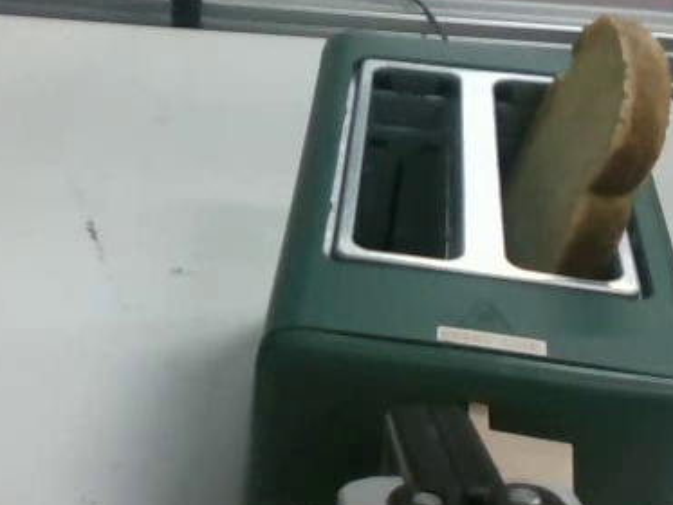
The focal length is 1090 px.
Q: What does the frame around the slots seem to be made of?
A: Silvery metal
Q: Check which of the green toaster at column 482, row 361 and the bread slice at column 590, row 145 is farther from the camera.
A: bread slice
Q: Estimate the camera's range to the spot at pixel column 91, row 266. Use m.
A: 0.587
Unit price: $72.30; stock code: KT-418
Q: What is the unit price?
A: The unit price is $72.30.
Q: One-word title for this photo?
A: Toaster
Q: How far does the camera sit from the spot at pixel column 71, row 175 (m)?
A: 0.660
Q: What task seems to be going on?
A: The robot seems to be making toast with a slice of bread.
